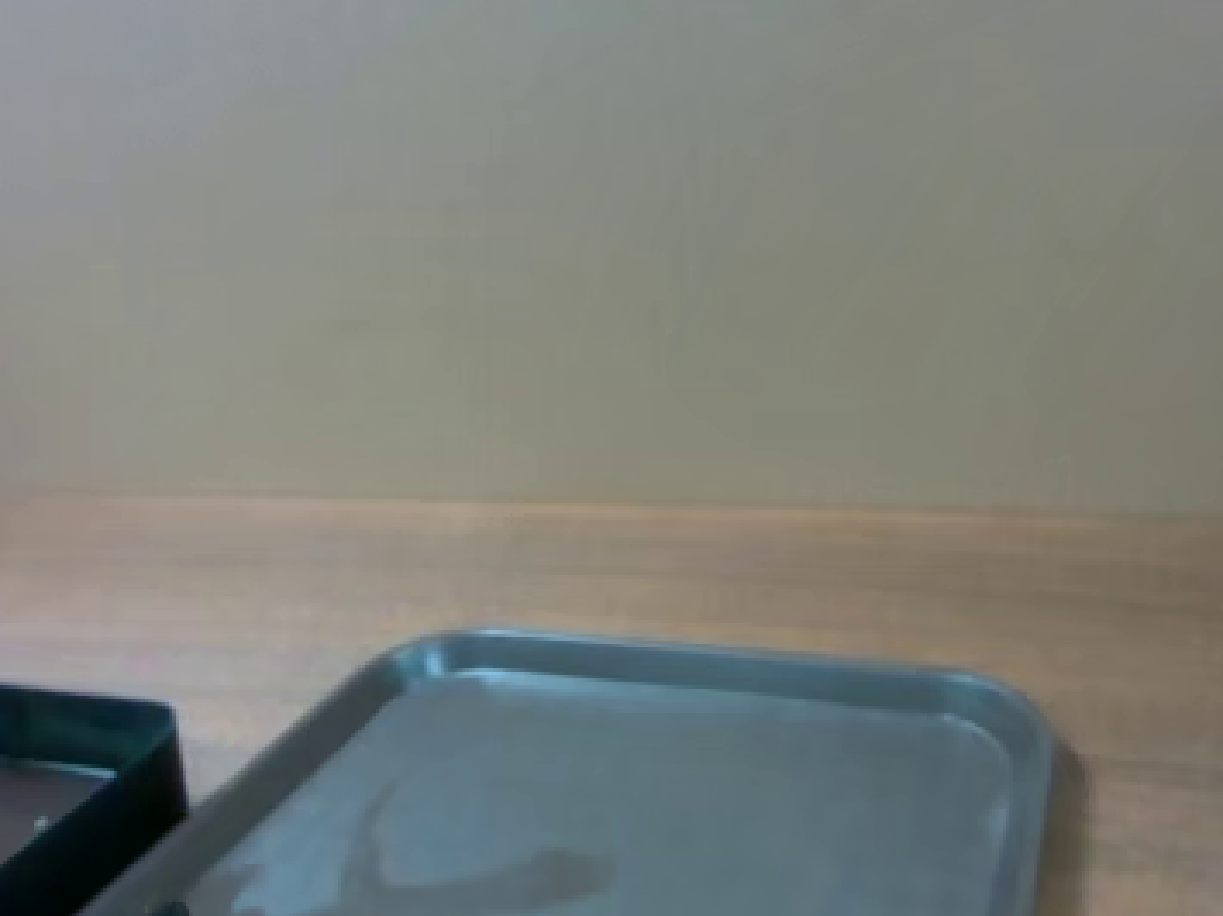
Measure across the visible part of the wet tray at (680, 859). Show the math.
Physical size: about 31.1 cm
Opposite edges: (98, 898), (1035, 898)
Apparent size = 1035 - 98 = 937 px
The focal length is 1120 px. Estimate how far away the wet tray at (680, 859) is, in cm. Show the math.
Distance = focal length * physical size / apparent size = 1120 * 31.1 / 937 = 37.2 cm
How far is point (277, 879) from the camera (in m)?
0.394
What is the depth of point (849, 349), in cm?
60.5
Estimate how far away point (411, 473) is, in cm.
72.1
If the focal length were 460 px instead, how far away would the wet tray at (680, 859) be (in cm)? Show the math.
Distance = focal length * physical size / apparent size = 460 * 31.1 / 937 = 15.3 cm
